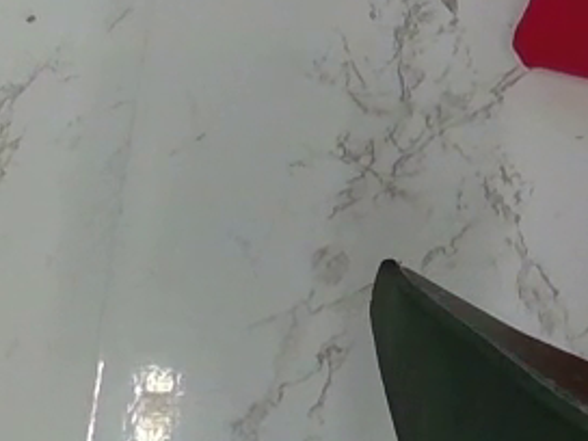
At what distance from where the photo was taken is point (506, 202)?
293 millimetres

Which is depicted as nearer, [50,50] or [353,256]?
[353,256]

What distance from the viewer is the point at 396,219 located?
0.974ft

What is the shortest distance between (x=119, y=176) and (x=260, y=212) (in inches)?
2.22

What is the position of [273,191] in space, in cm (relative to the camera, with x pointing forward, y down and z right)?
(30.5, -1.1, -0.8)

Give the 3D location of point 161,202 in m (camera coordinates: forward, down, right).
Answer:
(0.311, -0.007, -0.050)

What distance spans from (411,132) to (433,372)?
0.185m

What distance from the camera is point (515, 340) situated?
11.4cm

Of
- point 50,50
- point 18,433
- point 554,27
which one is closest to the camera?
point 554,27

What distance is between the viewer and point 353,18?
1.027 feet

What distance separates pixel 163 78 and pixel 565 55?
0.140m

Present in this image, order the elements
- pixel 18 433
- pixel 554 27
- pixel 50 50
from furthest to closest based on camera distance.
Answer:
pixel 50 50 → pixel 18 433 → pixel 554 27

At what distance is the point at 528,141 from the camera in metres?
0.295

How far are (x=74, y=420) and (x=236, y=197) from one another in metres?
0.099

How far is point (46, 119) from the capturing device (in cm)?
32.6

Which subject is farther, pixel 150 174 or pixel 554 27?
pixel 150 174

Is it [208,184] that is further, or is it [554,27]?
[208,184]

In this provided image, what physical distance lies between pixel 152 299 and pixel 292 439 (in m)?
0.069

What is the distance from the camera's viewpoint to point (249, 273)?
30.1cm

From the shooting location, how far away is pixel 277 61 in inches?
12.40

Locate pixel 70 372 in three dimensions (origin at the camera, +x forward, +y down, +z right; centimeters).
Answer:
(30.4, 5.6, -8.2)

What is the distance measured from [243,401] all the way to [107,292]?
0.208 ft

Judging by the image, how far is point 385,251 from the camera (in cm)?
29.5
